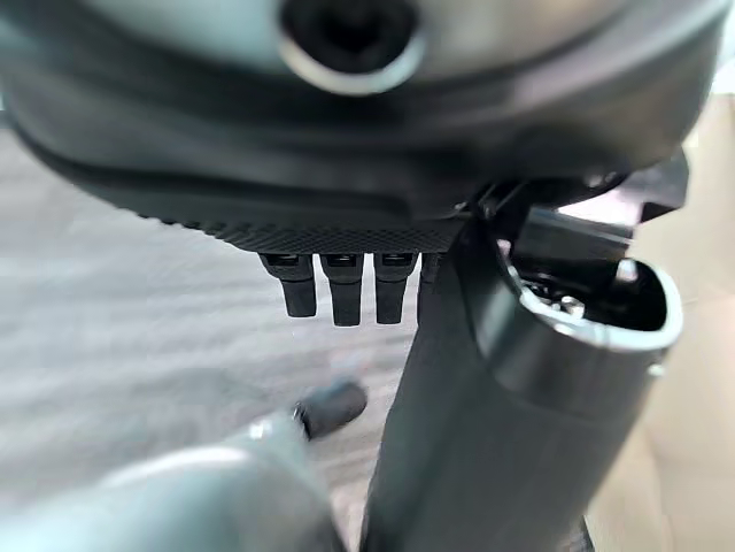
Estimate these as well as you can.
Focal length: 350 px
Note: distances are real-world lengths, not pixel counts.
The spot at pixel (501, 124) lies at a distance from the spot at pixel (496, 214) of about 2.2 cm.
From the lens, the spot at pixel (484, 184) is about 6.1 cm away.
From the camera's viewpoint, the closer of the spot at pixel (265, 236) and the spot at pixel (501, 124) is the spot at pixel (501, 124).
In camera coordinates, the spot at pixel (318, 408) has a depth of 58.6 cm.
The image puts the spot at pixel (496, 214) at a depth of 6.8 cm.
In camera coordinates, the spot at pixel (631, 275) has a depth of 6.7 cm.
The camera depth at the spot at pixel (51, 82) is 4.4 cm.
Between the spot at pixel (631, 275) and the spot at pixel (51, 82), the distance is 9.5 cm.
